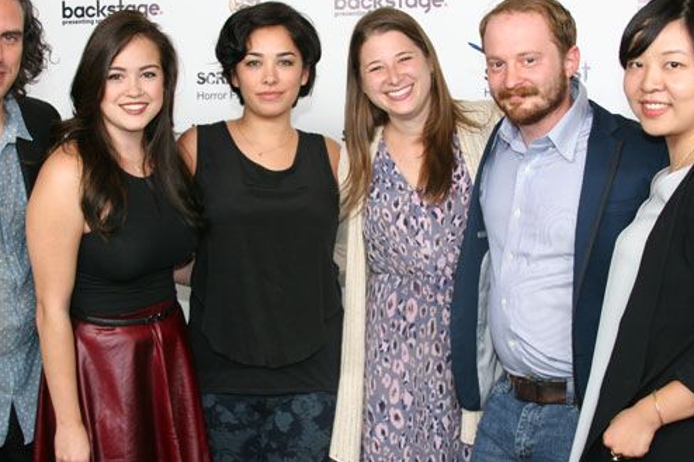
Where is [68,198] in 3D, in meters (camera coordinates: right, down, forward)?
(-0.68, -0.08, 1.77)

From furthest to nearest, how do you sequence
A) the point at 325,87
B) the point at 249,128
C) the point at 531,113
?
1. the point at 325,87
2. the point at 249,128
3. the point at 531,113

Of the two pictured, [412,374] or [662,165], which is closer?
[662,165]

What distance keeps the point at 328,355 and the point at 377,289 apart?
24 cm

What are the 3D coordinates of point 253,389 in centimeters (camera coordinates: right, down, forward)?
(-26, 44, 204)

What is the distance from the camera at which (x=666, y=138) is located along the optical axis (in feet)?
5.29

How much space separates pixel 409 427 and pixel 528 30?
1097 millimetres

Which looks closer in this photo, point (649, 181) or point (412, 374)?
point (649, 181)

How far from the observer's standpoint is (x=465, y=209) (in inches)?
81.4

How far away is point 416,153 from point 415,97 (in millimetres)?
164

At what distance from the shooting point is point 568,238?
1.73 metres

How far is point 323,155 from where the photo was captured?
87.4 inches

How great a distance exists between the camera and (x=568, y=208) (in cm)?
173

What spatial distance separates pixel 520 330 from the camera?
1796 mm

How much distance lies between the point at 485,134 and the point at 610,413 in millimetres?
939

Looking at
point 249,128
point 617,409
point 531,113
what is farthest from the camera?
point 249,128

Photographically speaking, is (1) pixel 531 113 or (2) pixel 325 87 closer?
(1) pixel 531 113

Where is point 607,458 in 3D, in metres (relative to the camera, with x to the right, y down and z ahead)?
(0.53, 0.46, 1.53)

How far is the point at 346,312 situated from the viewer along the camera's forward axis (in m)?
2.15

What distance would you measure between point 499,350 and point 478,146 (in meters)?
0.60

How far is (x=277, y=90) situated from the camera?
210cm

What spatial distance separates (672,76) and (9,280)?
1.66m

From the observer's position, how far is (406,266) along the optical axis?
2.05 meters
